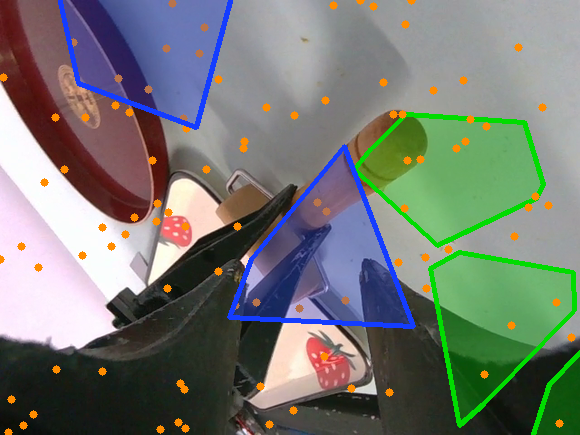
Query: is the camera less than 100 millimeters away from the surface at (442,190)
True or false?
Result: false
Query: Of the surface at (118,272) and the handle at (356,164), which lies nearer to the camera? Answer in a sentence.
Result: The handle at (356,164) is the nearer one.
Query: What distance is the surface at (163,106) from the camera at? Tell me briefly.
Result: About 348 millimeters from the camera.
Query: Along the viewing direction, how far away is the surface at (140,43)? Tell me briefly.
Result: 321 millimeters from the camera.
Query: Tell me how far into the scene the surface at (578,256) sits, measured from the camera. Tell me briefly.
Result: Depth: 186 millimeters.
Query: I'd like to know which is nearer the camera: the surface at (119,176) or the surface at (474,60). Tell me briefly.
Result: The surface at (474,60), I think.
